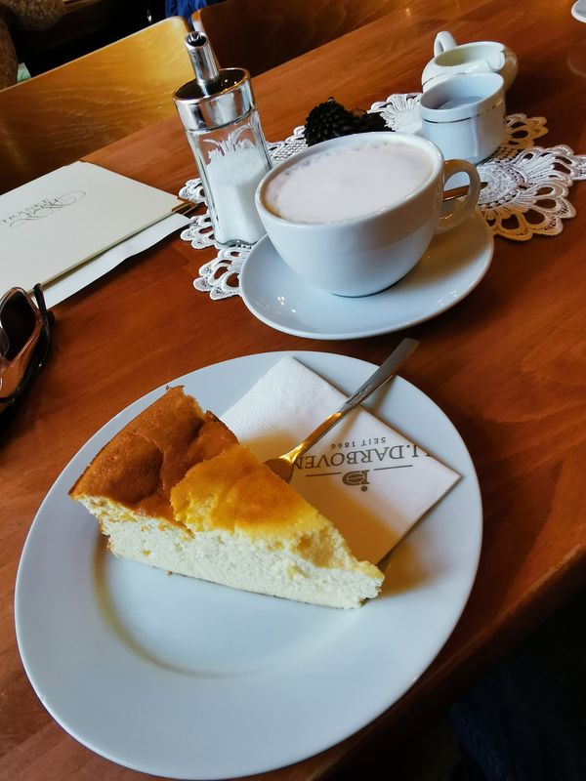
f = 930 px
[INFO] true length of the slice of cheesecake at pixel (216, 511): 14.5 cm
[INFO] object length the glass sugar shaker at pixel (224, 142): 14.0 cm
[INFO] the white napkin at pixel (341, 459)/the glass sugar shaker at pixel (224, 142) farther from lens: The glass sugar shaker
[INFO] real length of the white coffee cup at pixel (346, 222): 11.7 cm
